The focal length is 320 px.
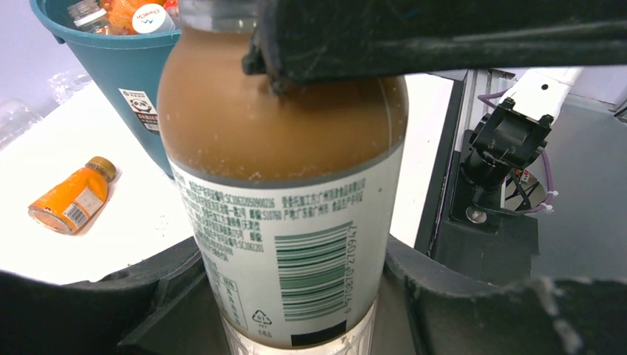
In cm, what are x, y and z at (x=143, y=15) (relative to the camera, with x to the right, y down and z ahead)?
(-14.8, -14.5, 27.7)

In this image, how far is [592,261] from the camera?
44.4 cm

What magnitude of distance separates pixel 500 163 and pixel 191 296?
469mm

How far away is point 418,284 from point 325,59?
2.06 inches

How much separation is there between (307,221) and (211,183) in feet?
0.060

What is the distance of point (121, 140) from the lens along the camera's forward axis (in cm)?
56.6

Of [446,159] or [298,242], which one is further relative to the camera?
[446,159]

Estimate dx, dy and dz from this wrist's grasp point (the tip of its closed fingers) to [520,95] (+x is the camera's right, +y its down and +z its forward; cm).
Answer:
(26.0, -12.2, 23.8)

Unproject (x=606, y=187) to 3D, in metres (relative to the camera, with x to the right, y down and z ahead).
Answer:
(0.484, 0.010, 0.519)

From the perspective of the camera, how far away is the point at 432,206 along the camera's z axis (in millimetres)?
494

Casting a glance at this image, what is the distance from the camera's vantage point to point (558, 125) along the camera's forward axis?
0.598 meters

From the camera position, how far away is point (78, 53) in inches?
11.91

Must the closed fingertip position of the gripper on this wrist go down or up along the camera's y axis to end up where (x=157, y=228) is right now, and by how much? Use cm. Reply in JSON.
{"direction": "down", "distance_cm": 5.3}

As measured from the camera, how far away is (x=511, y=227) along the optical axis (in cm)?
47.1

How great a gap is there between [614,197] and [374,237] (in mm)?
643

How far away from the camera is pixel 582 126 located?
597mm

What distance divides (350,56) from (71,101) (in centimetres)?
76.3

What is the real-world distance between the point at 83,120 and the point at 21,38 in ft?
0.507

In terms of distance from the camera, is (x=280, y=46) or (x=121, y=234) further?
(x=121, y=234)

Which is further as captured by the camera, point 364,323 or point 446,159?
point 446,159

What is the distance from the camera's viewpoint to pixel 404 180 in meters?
0.522

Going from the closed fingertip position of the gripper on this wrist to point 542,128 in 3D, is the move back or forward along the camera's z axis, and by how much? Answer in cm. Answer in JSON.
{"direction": "forward", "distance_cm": 23.2}

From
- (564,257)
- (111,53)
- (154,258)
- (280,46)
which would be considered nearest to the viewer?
(280,46)

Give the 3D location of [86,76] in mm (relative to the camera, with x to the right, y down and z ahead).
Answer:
(-461, -214, 646)

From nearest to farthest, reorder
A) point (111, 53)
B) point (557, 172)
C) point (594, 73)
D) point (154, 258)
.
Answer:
point (154, 258)
point (111, 53)
point (557, 172)
point (594, 73)

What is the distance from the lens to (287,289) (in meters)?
0.069

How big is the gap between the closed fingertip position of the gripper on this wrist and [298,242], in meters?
0.088
